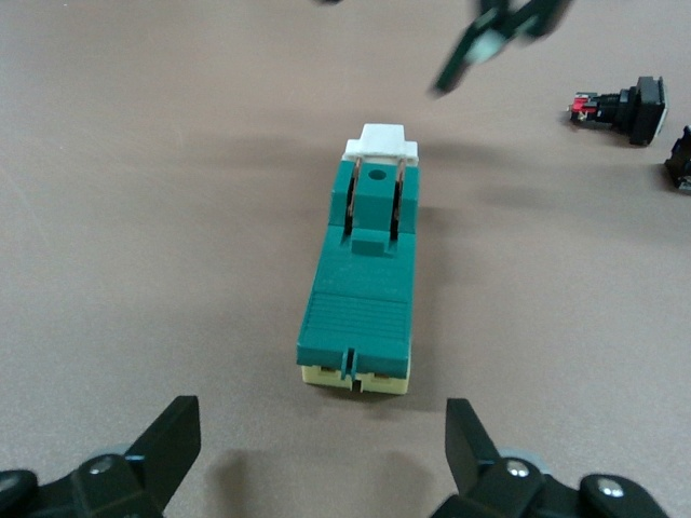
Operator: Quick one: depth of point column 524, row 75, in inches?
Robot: About 15.9 inches.
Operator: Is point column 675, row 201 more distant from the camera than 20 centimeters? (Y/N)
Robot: Y
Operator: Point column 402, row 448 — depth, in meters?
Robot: Roughly 0.160 meters from the viewpoint.
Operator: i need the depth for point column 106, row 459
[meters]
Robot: Somewhere near 0.108 meters.
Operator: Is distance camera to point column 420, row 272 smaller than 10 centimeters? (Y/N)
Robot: N
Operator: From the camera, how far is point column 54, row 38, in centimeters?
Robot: That's 46.1 centimeters.
